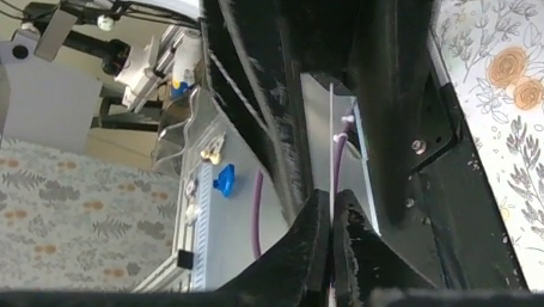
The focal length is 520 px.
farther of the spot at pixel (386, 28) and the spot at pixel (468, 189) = The spot at pixel (468, 189).
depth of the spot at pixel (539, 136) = 15 inches.
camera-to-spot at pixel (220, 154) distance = 35 inches.
